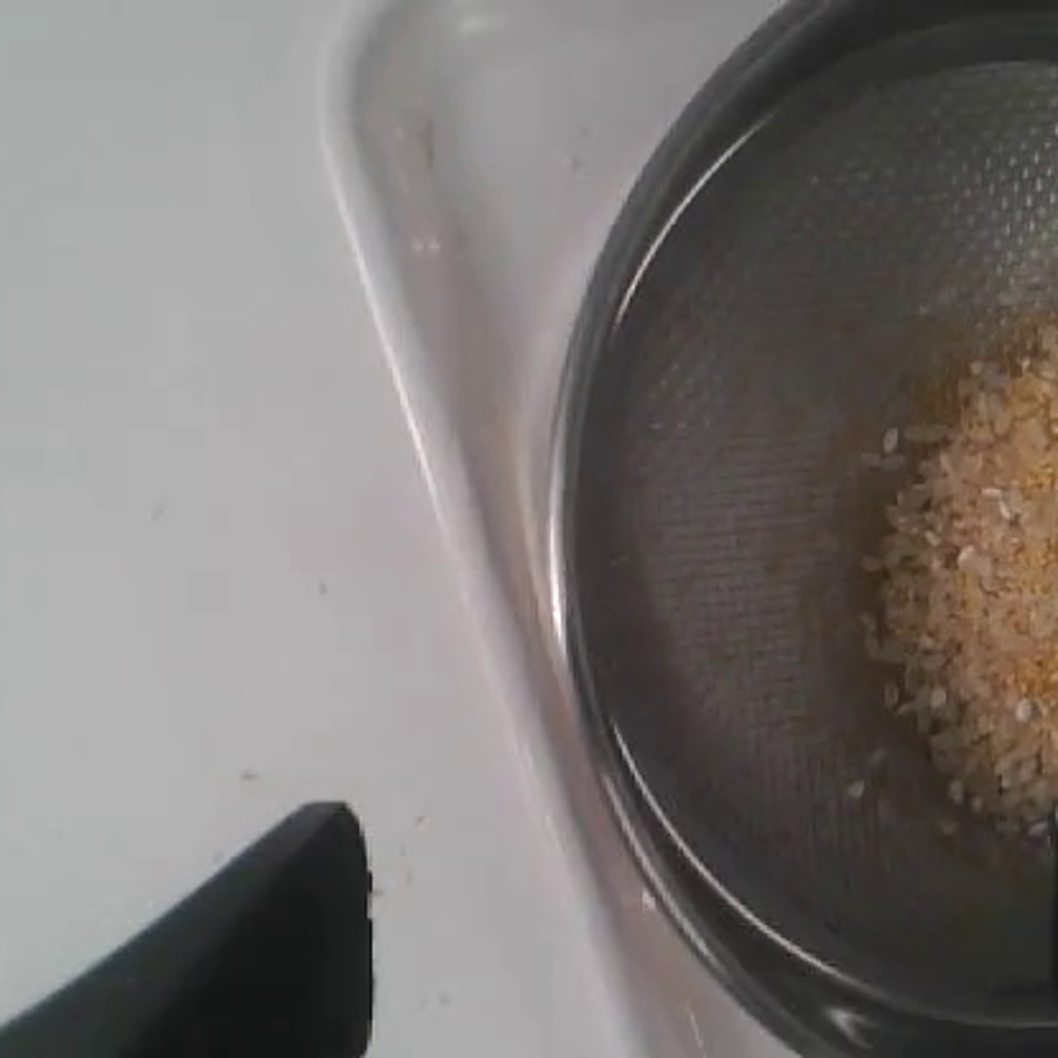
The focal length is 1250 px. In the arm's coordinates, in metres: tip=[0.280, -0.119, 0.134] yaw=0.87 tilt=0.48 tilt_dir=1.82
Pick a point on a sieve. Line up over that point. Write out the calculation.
Sieve: pixel (906, 184)
Going straight down, the gripper lands at: (521, 745)
Offset right in the picture ~ 0.075 m
Offset up in the picture ~ 0.109 m
Picture right, in the arm's axes = (cos(yaw), sin(yaw)) = (cos(0.87), sin(0.87)) = (0.645, 0.764)
Picture up, in the arm's axes = (-sin(yaw), cos(yaw)) = (-0.764, 0.645)
Move = offset right * picture right + offset up * picture up = 0.075 * (0.645, 0.764) + 0.109 * (-0.764, 0.645) = (-0.035, 0.128) m
New position = tip + move = (0.280, -0.119) + (-0.035, 0.128) = (0.245, 0.009) m
Distance to move = sqrt((-0.035)**2 + 0.128**2) = 0.133 m
Lined up to begin with (within 0.02 m)? 0.133 >= 0.02, so no
